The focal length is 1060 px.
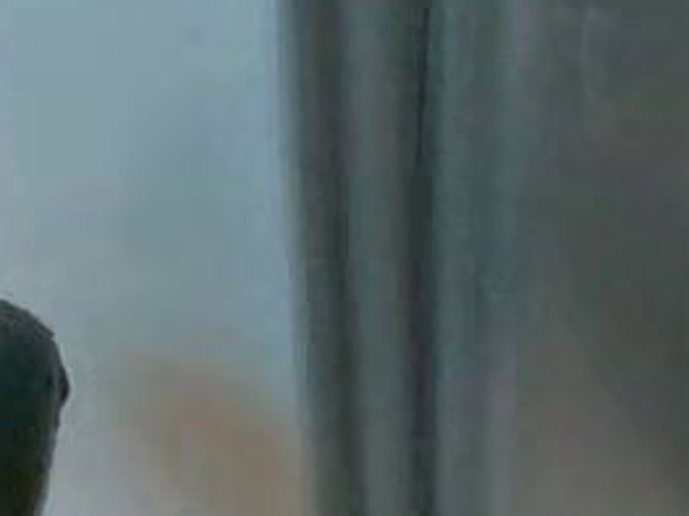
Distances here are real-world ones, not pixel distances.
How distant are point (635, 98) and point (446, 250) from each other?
16mm

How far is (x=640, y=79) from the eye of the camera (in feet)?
0.228

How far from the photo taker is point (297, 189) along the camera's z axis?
8.2cm

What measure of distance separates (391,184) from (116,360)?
4.2cm

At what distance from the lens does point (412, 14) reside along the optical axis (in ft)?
0.231

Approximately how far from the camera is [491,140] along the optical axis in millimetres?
71

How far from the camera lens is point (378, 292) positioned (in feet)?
0.261

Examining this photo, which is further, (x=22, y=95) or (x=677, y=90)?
(x=22, y=95)

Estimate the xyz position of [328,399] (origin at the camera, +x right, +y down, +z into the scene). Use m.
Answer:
(-0.001, 0.012, 0.088)

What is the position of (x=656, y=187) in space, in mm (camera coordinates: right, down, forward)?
(21, -5, 72)

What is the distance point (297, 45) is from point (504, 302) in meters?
0.024

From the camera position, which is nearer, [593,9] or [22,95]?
[593,9]

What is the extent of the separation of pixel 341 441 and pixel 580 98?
3.6cm

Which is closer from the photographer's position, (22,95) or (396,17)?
(396,17)

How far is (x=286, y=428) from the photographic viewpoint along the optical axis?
0.316 ft

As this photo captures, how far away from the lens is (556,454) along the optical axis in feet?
0.262

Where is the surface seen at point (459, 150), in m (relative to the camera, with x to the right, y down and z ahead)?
(0.008, -0.007, 0.072)

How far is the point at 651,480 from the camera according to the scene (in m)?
0.083

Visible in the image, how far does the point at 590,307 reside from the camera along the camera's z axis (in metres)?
0.075
